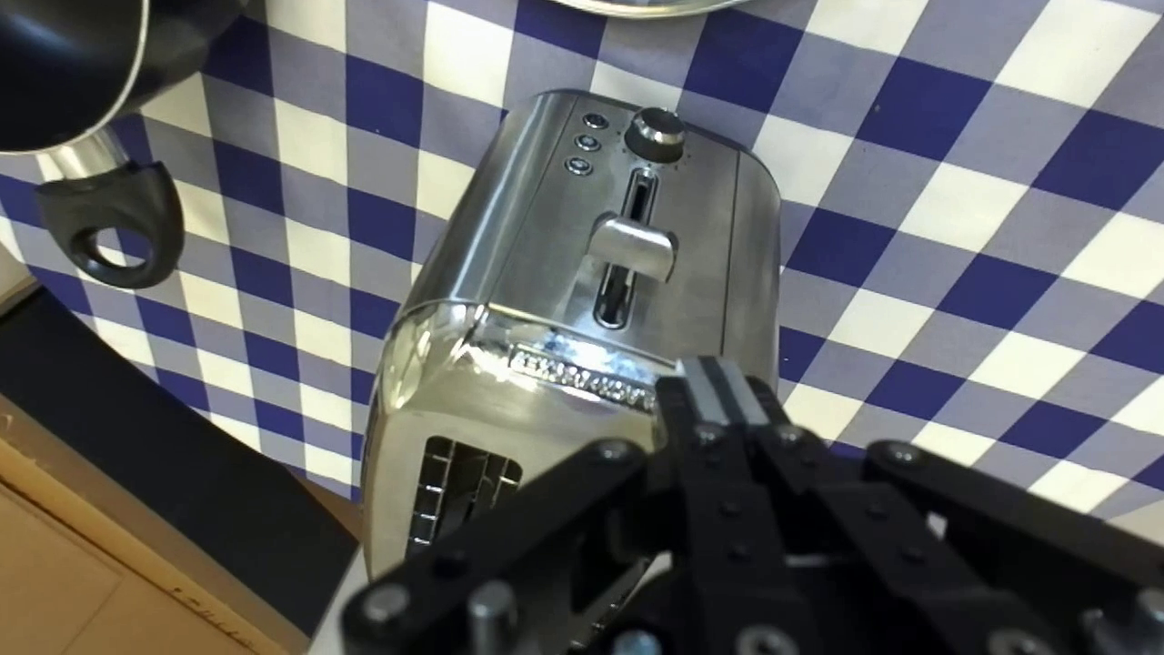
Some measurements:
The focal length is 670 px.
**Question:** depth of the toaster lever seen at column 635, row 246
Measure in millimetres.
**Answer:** about 222 millimetres

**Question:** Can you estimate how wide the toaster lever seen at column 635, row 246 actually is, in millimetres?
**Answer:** about 15 millimetres

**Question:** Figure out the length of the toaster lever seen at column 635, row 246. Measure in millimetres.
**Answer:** about 29 millimetres

